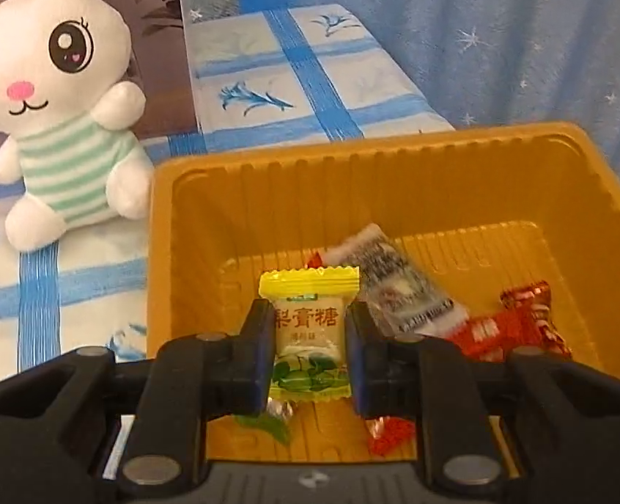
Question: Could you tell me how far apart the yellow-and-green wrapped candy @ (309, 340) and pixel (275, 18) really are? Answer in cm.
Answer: About 49.1 cm.

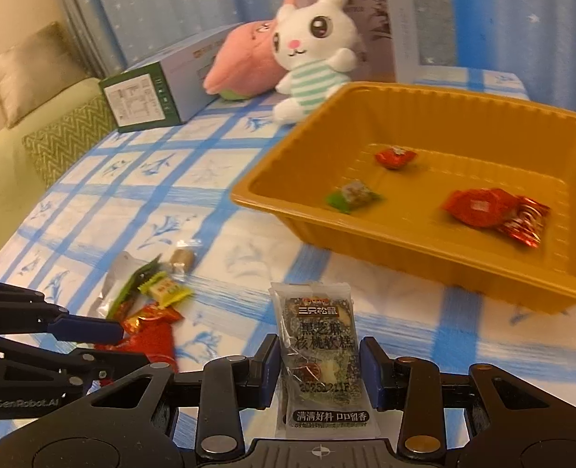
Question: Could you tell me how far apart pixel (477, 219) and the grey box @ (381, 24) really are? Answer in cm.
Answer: About 30.6 cm.

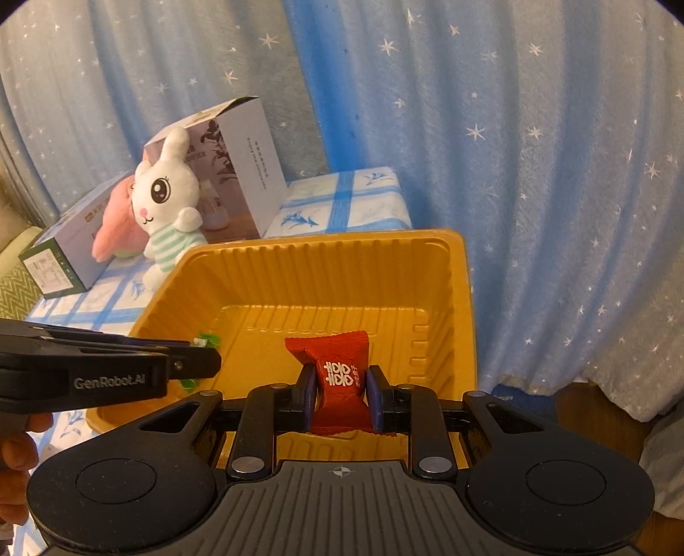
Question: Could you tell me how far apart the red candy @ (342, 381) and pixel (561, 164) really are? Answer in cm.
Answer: About 49.3 cm.

